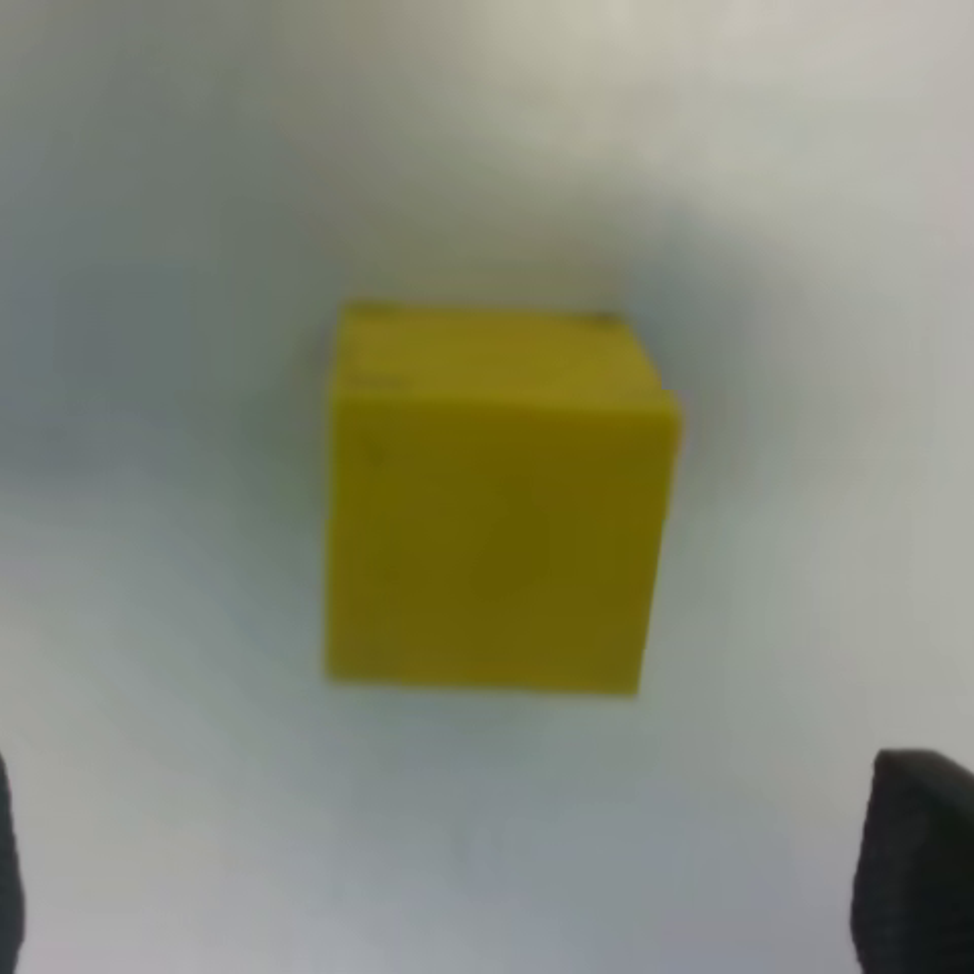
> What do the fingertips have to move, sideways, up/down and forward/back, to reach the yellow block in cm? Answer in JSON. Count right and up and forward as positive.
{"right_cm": 0.6, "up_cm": 2.3, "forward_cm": 2.3}
